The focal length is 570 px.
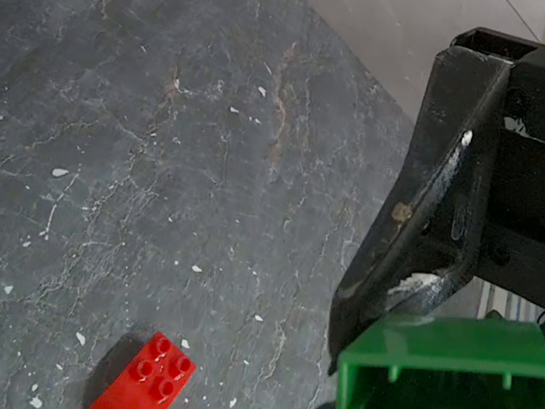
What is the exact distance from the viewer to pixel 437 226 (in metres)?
0.14

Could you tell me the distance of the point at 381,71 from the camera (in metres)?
0.78

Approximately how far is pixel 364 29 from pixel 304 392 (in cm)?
47.8

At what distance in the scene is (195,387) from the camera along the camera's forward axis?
1.339 ft

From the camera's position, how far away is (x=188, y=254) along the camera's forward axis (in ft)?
1.48

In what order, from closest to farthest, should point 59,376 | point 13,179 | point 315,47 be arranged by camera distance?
point 59,376 → point 13,179 → point 315,47

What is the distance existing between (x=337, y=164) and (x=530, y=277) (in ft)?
1.48

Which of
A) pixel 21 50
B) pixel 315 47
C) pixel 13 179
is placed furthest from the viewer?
pixel 315 47

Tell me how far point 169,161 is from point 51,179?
8.4 cm

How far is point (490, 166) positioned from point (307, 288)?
35.6 centimetres

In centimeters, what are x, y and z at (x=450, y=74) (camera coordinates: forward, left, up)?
(14.0, -4.6, 3.2)

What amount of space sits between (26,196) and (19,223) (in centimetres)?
1.8

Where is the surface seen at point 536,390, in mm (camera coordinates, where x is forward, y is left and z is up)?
(78, -38, -25)

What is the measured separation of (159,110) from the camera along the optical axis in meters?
0.49

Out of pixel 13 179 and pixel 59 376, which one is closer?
pixel 59 376

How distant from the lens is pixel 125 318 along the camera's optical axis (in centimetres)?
40.5

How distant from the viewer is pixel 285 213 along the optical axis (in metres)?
0.52

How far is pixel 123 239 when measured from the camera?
0.43 meters

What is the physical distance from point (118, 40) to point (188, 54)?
0.06m

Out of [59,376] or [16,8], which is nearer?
[59,376]

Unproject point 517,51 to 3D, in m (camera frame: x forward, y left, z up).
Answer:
(0.150, -0.070, 0.041)

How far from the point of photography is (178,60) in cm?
53.3
